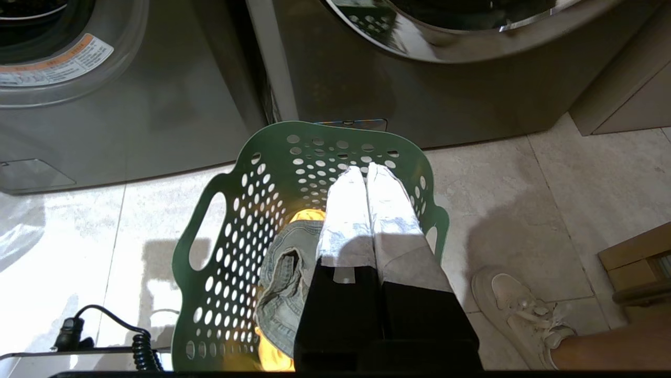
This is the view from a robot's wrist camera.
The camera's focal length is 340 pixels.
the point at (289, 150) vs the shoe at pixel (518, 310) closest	point at (289, 150)
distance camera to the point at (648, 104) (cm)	67.9
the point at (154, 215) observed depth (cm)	74.9
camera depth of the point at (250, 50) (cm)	56.1
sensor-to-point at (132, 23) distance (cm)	47.0
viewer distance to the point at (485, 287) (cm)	64.1
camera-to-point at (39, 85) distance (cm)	52.8
